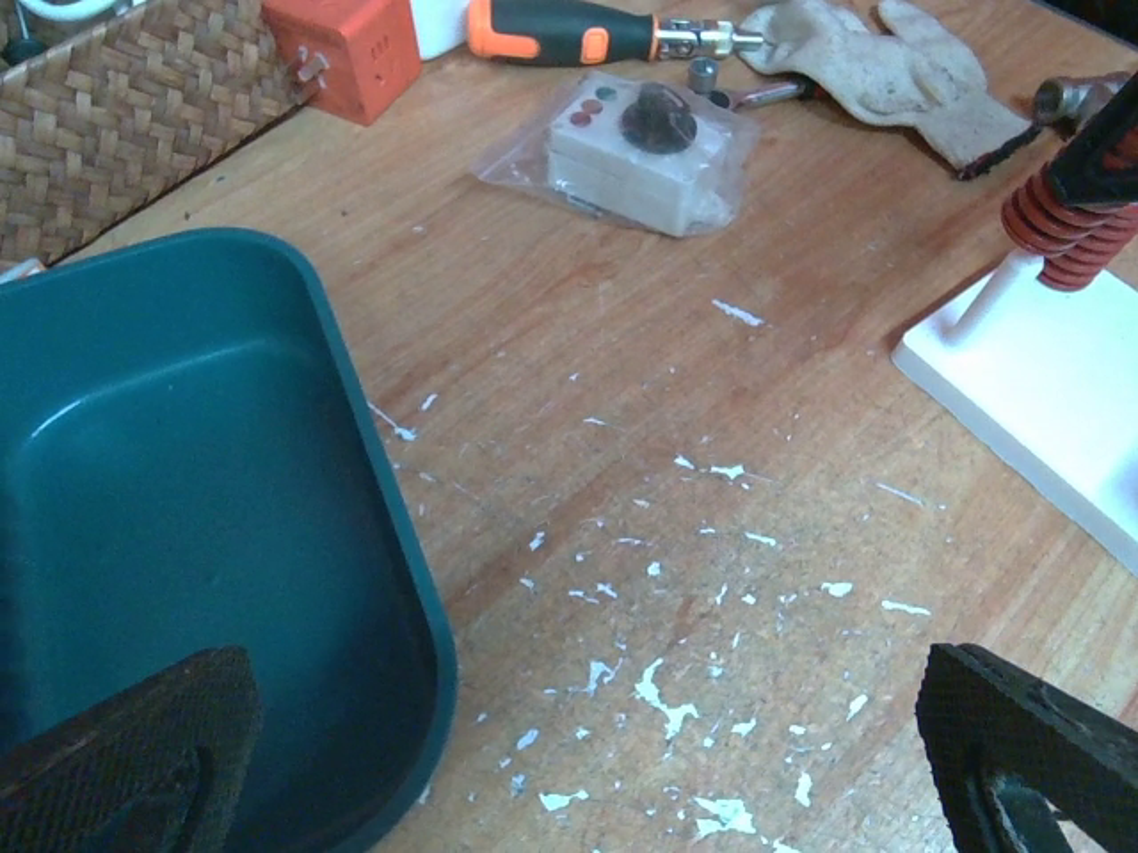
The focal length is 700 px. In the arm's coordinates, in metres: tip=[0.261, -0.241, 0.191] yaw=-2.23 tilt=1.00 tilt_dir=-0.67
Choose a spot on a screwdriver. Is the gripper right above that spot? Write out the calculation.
Screwdriver: pixel (516, 31)
Spot straight below the gripper: (580, 791)
Error right in the image ~ -0.041 m
Error up in the image ~ 0.405 m
Image right, in the arm's axes = (cos(yaw), sin(yaw)) = (cos(-2.23), sin(-2.23)) = (-0.612, -0.790)
Image up, in the arm's axes = (-sin(yaw), cos(yaw)) = (0.790, -0.612)
Move = error right * image right + error up * image up = -0.041 * (-0.612, -0.790) + 0.405 * (0.790, -0.612) = (0.345, -0.215) m
Target = tip + move = (0.261, -0.241) + (0.345, -0.215) = (0.606, -0.456) m
Length of the move = sqrt(0.345**2 + (-0.215)**2) = 0.407 m
Lined up (within 0.02 m)? 0.407 >= 0.02, so no
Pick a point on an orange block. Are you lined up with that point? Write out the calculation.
Orange block: pixel (365, 43)
Spot straight below the gripper: (580, 791)
Error right in the image ~ -0.120 m
Error up in the image ~ 0.361 m
Image right, in the arm's axes = (cos(yaw), sin(yaw)) = (cos(-2.23), sin(-2.23)) = (-0.612, -0.790)
Image up, in the arm's axes = (-sin(yaw), cos(yaw)) = (0.790, -0.612)
Move = error right * image right + error up * image up = -0.120 * (-0.612, -0.790) + 0.361 * (0.790, -0.612) = (0.359, -0.126) m
Target = tip + move = (0.261, -0.241) + (0.359, -0.126) = (0.620, -0.367) m
Length of the move = sqrt(0.359**2 + (-0.126)**2) = 0.380 m
Lined up (within 0.02 m)? 0.380 >= 0.02, so no
